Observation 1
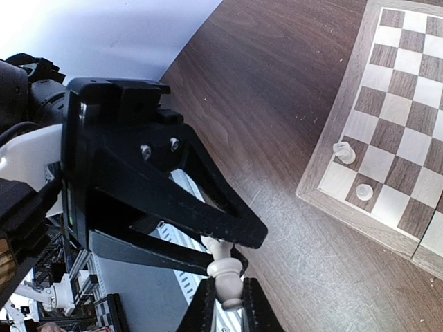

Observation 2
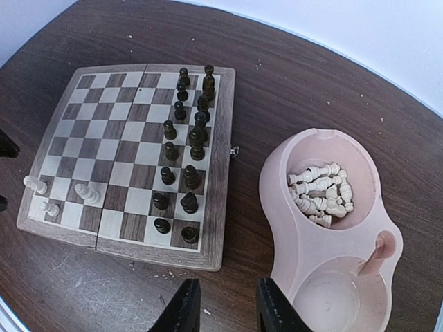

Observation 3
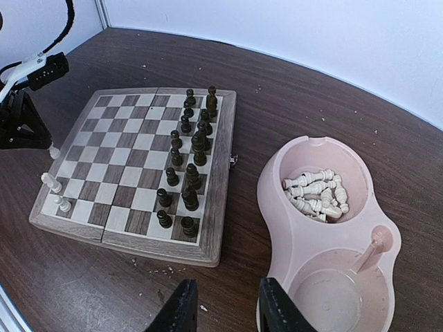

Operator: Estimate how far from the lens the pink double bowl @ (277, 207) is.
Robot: Approx. 26.2 cm.
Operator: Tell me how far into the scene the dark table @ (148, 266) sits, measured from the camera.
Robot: Approx. 25.9 cm.
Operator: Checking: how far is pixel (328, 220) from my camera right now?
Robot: Approx. 28.2 cm.
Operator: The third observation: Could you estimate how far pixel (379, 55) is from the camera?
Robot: Approx. 40.4 cm.
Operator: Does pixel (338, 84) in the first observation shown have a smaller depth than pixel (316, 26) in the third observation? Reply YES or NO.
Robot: YES.
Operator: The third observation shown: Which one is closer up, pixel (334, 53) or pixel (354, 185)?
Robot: Pixel (354, 185).
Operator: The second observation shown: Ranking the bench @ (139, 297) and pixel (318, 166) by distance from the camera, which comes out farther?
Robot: Pixel (318, 166).
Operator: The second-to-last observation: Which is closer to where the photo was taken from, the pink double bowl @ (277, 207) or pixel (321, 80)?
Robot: The pink double bowl @ (277, 207).
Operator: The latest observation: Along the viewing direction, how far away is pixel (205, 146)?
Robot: Approx. 32.5 cm.
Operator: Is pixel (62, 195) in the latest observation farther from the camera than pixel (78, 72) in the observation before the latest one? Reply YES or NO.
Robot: NO.
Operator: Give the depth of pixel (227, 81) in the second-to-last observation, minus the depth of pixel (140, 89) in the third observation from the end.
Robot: 22.4 cm.
